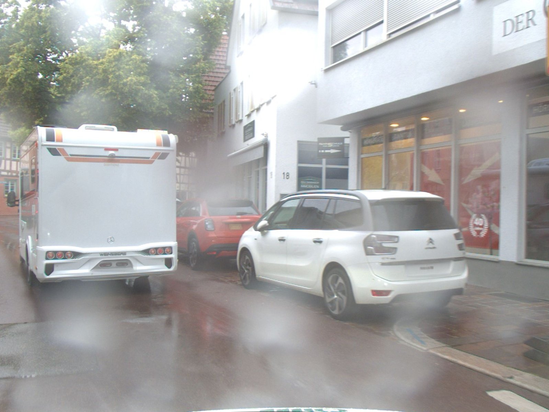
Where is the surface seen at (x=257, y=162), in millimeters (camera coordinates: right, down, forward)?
(-641, -1511, 20391)

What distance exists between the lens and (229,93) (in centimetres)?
2512

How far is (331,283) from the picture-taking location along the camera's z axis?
727 cm

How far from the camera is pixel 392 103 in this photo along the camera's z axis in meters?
10.9

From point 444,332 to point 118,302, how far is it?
193 inches

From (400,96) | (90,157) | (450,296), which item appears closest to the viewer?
(450,296)

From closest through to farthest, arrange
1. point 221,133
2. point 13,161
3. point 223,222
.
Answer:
1. point 223,222
2. point 221,133
3. point 13,161

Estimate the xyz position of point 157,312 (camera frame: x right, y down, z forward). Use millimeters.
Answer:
(-1890, 1636, 8958)

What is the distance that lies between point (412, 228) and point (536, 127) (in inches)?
140

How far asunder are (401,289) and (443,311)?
3.26 ft

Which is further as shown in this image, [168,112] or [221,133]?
[221,133]

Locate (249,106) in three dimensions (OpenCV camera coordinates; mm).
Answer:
(-957, -3631, 21266)

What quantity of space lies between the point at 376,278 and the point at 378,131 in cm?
776

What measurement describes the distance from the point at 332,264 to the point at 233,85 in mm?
17972

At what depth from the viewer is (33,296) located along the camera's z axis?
8675mm

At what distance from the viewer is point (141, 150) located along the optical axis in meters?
8.95

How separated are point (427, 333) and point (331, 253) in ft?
5.04

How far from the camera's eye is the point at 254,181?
67.0 feet

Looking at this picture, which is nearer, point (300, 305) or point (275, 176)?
point (300, 305)

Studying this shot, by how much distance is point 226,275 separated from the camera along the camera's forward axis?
11.6 meters

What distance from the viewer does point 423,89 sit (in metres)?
9.79

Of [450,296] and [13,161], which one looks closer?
[450,296]

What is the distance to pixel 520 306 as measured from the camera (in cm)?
778
